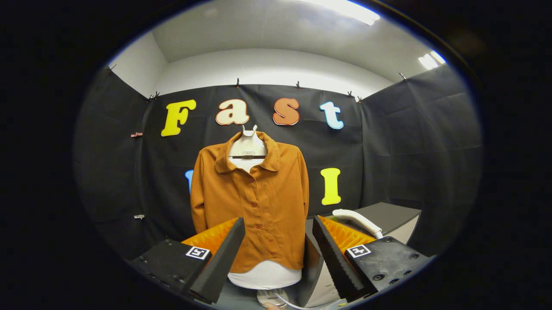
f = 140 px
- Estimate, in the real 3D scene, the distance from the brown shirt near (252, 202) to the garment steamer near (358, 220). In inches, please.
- approx. 16.1 in
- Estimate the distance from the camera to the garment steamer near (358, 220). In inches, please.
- approx. 17.1 in
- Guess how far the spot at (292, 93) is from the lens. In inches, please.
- approx. 40.8 in
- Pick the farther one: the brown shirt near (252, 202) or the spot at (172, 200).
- the spot at (172, 200)
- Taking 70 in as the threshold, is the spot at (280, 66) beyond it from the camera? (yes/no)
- no
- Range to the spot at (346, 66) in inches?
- approx. 53.9 in
